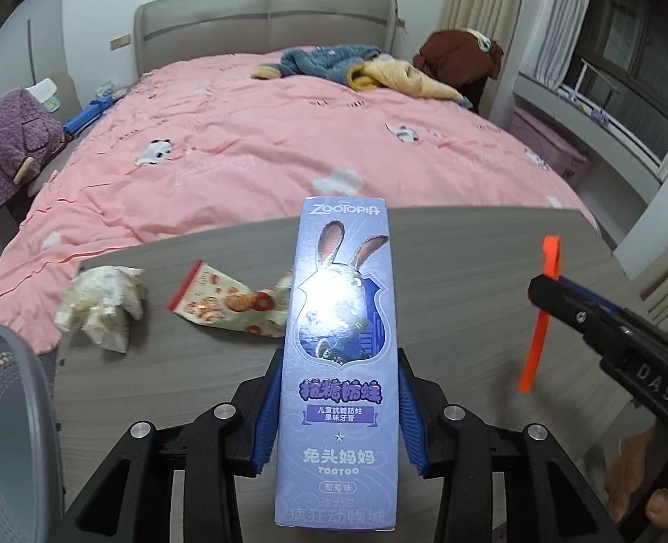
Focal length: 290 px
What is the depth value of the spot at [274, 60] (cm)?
122.0 centimeters

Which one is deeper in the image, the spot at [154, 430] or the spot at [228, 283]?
the spot at [228, 283]

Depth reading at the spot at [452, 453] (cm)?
6.0 centimeters

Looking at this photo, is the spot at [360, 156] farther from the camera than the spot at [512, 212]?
yes

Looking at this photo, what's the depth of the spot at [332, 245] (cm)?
12.8 centimeters

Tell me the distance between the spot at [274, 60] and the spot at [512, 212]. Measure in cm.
148.7 centimeters

